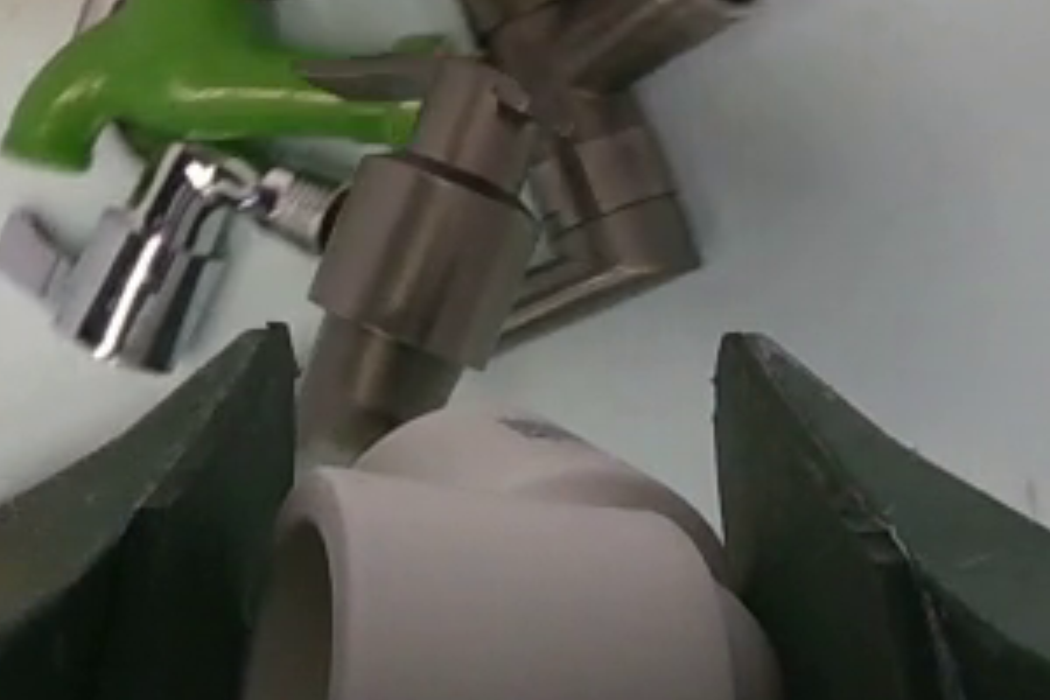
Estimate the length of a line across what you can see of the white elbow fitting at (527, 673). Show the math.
True size ≈ 4.2 cm
Edges: (246, 673), (775, 673)
Apparent size = 775 - 246 = 529 px
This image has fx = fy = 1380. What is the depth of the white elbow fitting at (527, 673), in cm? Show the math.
Distance = focal length · true size / apparent size = 1380 · 4.2 / 529 = 11.0 cm
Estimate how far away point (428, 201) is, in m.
0.190
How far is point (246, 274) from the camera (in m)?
0.303
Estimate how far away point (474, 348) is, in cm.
19.2
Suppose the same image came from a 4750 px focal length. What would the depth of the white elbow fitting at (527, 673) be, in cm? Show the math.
Distance = focal length · true size / apparent size = 4750 · 4.2 / 529 = 37.7 cm
